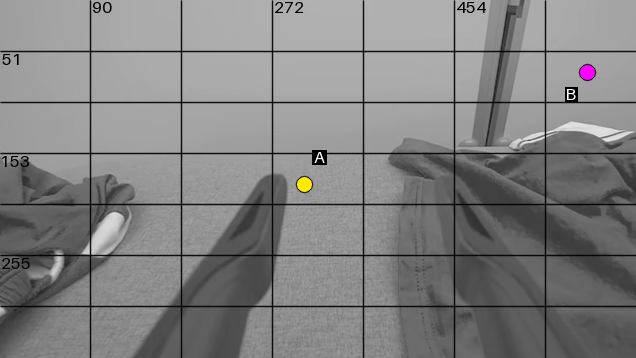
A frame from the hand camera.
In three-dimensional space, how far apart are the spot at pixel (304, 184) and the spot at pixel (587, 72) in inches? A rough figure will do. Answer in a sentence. The spot at pixel (304, 184) and the spot at pixel (587, 72) are 23 in apart.
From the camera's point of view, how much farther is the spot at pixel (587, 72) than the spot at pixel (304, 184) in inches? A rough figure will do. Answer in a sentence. Relative to the camera, the spot at pixel (587, 72) is deeper than the spot at pixel (304, 184) by 10 in.
